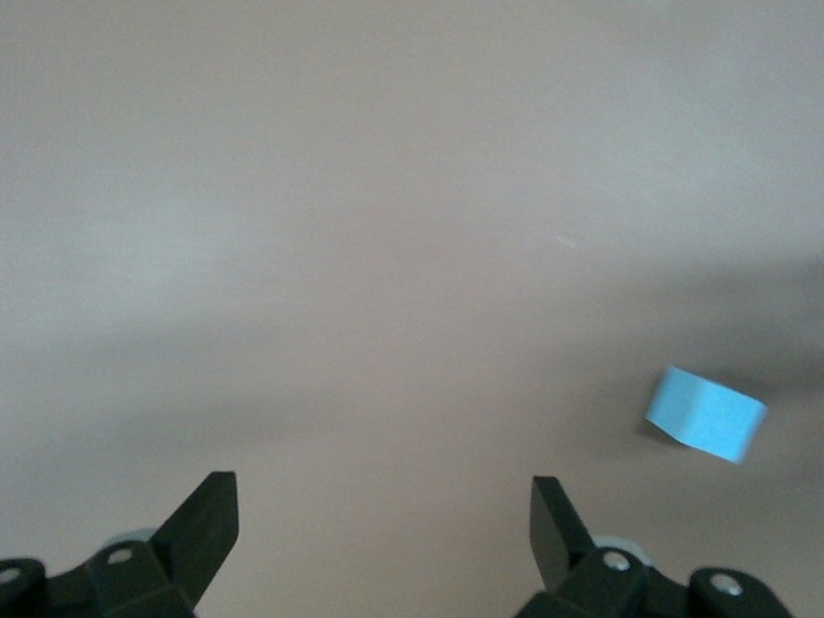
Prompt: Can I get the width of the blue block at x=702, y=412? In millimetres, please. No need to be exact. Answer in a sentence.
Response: The width of the blue block at x=702, y=412 is 60 millimetres.

